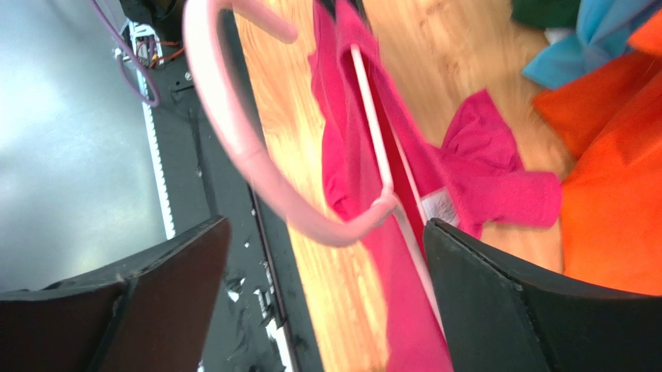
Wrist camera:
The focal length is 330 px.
Does the orange cloth shirt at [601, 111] lie closer than 20 cm to the tips of the claw? Answer in JSON.
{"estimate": false}

20 cm forward along the gripper axis — would that still leave it short of the magenta cloth t-shirt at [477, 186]? Answer in JSON.
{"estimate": false}

Before grasping the magenta cloth t-shirt, does the gripper need to go left? Answer in JSON.
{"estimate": false}

